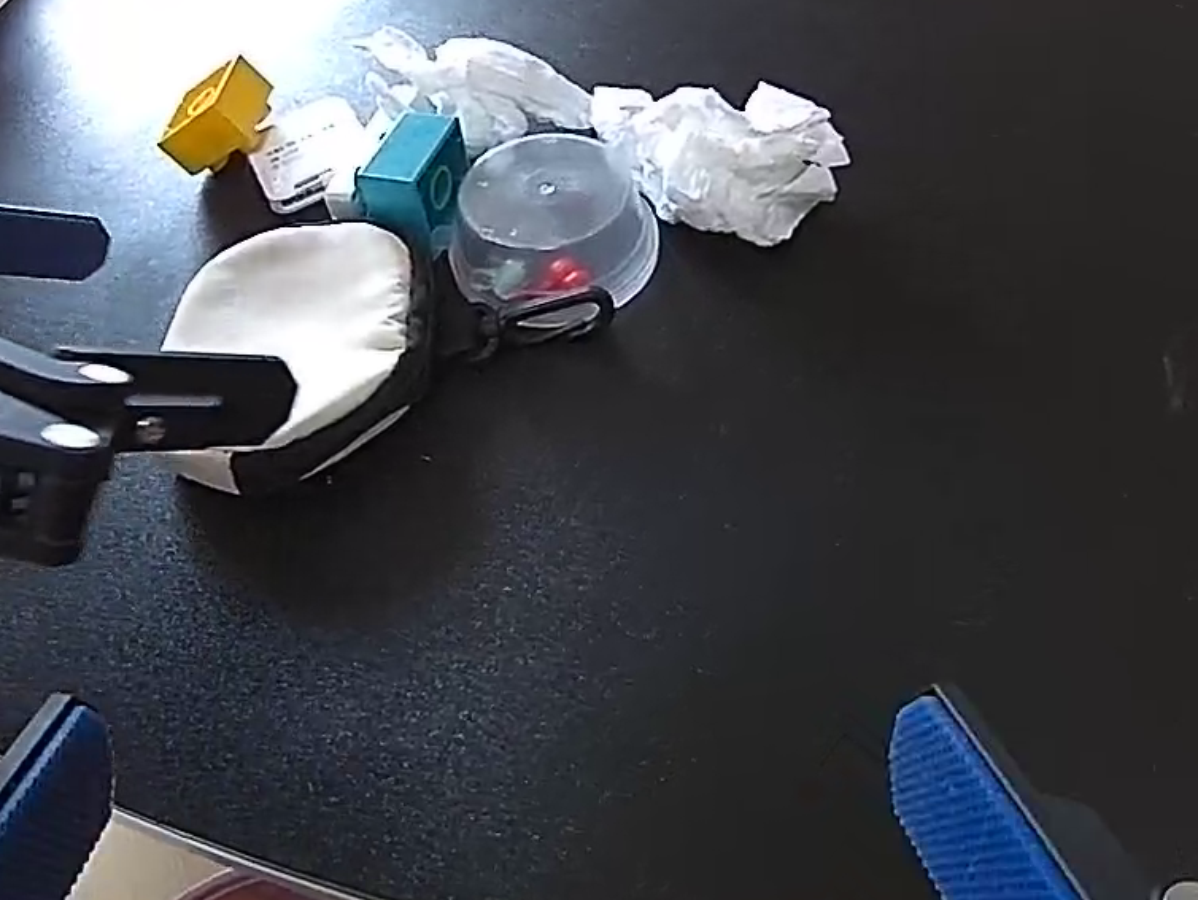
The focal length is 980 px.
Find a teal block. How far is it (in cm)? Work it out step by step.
Position in the image: (412, 182)
Edge pixels: (391, 227), (453, 120)
Size in pixels = sqrt((453 - 391)^2 + (227 - 120)^2) = 124 px
True size: about 3.6 cm
Depth = focal length * true size / size in pixels = 980 * 3.6 / 124 = 28.5 cm
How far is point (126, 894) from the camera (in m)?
0.63
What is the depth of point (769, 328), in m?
0.25
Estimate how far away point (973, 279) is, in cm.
25.3
